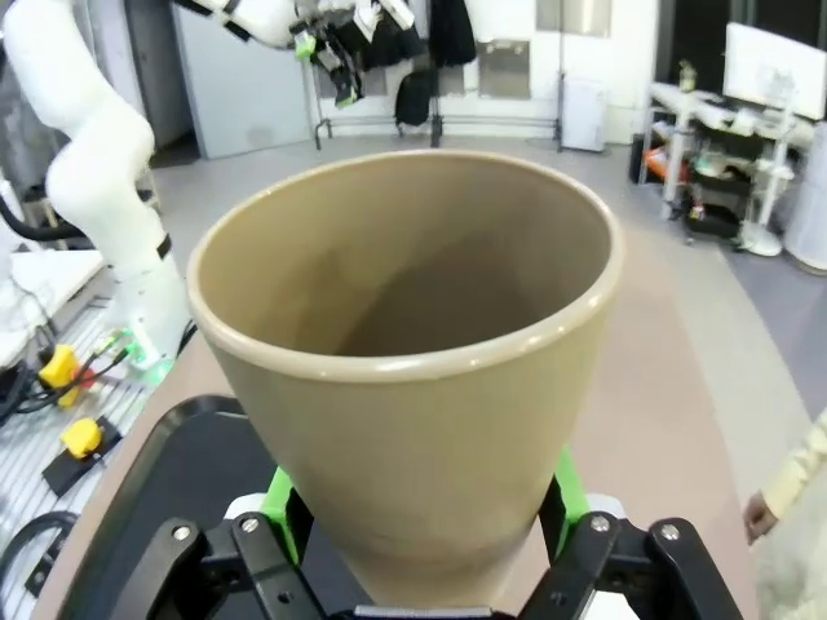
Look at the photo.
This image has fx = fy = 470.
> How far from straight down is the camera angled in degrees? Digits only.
54
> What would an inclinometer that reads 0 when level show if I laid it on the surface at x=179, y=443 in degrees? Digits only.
2
